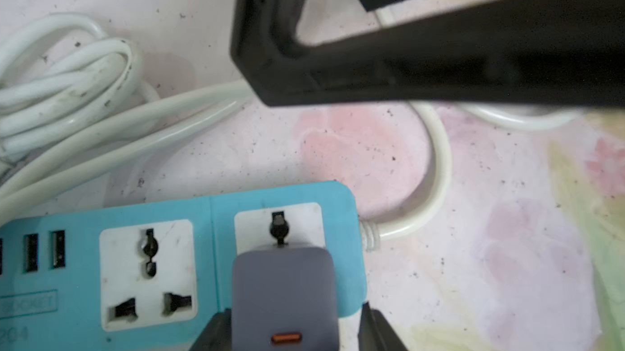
How far must the arm move sideways so the gripper is aligned with the blue power strip at 19,319 (centimeters)? Reply in plain English.
Measured sideways from the fingers, the position of the blue power strip at 19,319 is 9.8 centimeters to the left.

